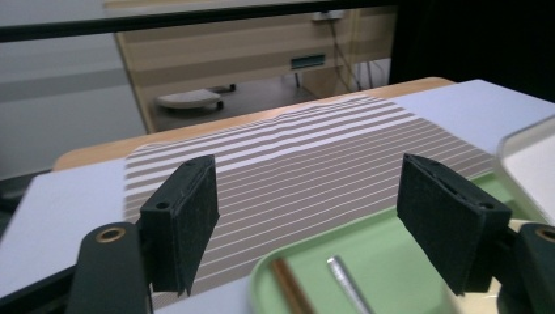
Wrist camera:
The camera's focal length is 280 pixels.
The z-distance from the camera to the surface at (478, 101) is 508 millimetres.
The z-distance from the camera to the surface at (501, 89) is 553 millimetres.
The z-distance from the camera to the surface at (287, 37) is 1429 millimetres.
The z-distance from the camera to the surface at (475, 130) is 422 millimetres.
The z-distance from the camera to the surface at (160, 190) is 76 millimetres.
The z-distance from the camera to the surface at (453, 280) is 74 millimetres.
